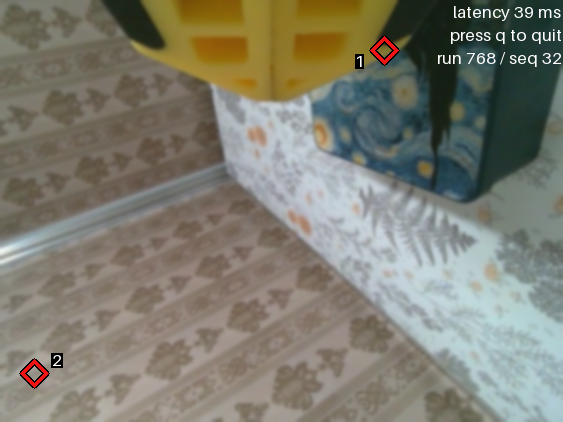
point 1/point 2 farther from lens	point 2
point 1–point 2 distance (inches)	25.9
